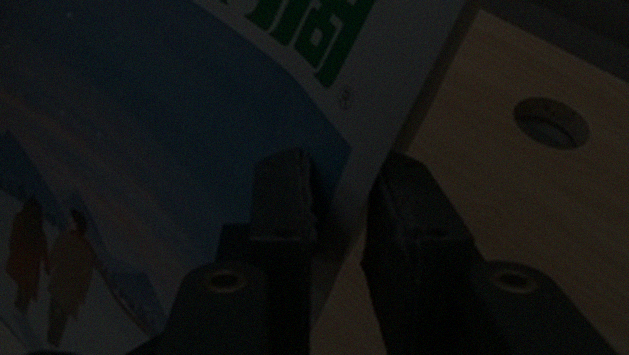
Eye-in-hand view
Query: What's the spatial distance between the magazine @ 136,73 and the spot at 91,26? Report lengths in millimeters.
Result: About 15 millimetres, straight-line.
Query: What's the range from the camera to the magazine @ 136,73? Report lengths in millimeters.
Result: 121 millimetres from the camera.
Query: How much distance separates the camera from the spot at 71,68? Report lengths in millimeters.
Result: Its depth is about 135 millimetres.
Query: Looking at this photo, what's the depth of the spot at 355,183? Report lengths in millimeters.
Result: About 95 millimetres.
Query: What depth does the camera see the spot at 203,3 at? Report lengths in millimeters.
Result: That's 99 millimetres.
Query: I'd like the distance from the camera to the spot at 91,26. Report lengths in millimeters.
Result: It's roughly 121 millimetres from the lens.
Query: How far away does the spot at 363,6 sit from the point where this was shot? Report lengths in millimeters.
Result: The spot at 363,6 sits about 86 millimetres away.
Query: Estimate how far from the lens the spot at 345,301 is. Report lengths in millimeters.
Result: Estimated at 264 millimetres.
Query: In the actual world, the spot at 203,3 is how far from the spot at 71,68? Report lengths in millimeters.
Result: Estimated: 55 millimetres.
